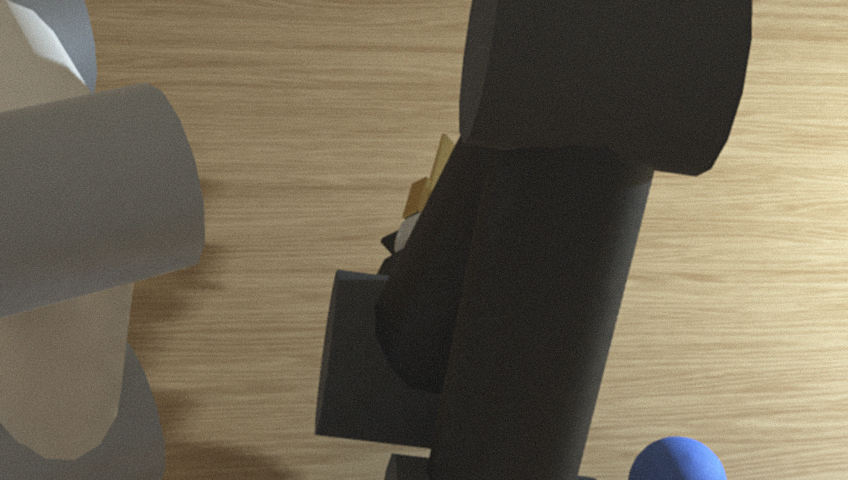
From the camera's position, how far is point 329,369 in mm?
873

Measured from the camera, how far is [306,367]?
3.434ft

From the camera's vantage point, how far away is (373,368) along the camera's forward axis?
0.875 meters

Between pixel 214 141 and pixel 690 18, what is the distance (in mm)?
629

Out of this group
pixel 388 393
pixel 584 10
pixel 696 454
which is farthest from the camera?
pixel 696 454

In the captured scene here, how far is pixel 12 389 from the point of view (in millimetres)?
666

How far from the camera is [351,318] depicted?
34.64 inches

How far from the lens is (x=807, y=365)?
1.133 meters

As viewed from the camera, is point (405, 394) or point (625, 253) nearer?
point (625, 253)

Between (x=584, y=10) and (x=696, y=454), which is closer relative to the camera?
(x=584, y=10)

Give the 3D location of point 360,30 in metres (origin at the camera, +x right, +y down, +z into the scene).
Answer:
(-0.059, -0.196, 1.349)

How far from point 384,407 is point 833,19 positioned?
32.76 inches

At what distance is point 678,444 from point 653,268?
0.243m

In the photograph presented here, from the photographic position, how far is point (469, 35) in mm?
729

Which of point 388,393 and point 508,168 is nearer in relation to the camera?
point 508,168

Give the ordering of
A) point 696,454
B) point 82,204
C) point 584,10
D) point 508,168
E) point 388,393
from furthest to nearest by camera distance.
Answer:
point 696,454 → point 388,393 → point 508,168 → point 584,10 → point 82,204

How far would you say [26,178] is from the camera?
558mm

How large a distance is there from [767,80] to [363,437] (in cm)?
67.9

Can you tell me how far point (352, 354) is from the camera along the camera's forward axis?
2.864ft

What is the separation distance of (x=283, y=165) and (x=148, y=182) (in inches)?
24.41

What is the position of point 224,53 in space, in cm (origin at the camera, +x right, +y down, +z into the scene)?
(-17.8, -16.7, 129.0)

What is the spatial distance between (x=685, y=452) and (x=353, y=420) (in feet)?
0.762

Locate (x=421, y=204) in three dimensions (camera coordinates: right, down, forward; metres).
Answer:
(-0.002, -0.026, 1.059)
